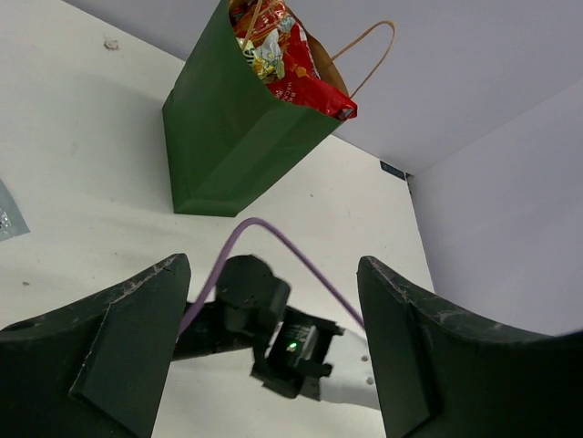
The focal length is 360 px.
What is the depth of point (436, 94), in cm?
83.0
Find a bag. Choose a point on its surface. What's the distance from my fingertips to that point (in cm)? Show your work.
Where the fingertips would meet: pixel (271, 262), depth ~ 14.9 cm
Bag: pixel (235, 137), depth ~ 43.5 cm
Forward = object depth - fingertip depth = 43.5 - 14.9 = 28.6 cm
Right of the fingertips ~ -5.4 cm
Down from the fingertips ~ -12.0 cm
Straight-line distance = sqrt(forward**2 + right**2 + down**2) = sqrt(28.6**2 + (-5.4)**2 + (-12.0)**2) = 31.5 cm
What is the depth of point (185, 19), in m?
0.655
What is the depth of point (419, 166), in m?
1.067
